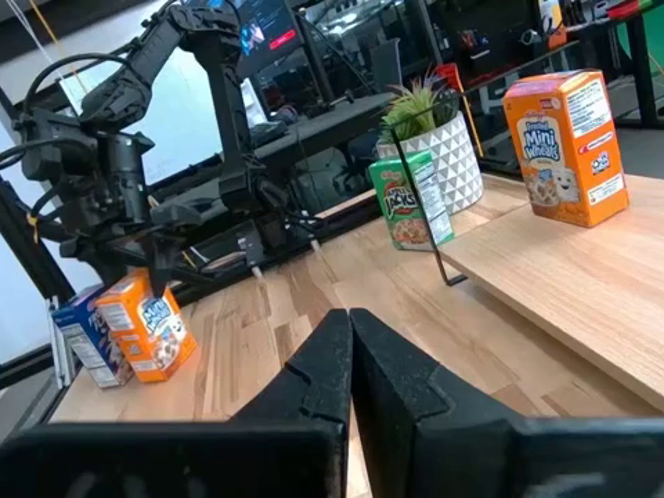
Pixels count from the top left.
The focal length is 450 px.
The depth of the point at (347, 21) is 264 cm.
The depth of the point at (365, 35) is 266 cm.
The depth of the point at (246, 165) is 71 cm.
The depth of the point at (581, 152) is 38 cm.
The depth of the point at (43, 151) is 47 cm.
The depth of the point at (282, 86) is 235 cm.
